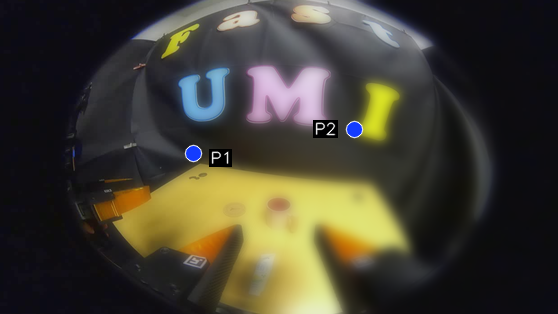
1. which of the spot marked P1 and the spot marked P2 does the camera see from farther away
spot marked P1
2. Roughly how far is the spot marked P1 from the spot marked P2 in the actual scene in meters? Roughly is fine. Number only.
0.92
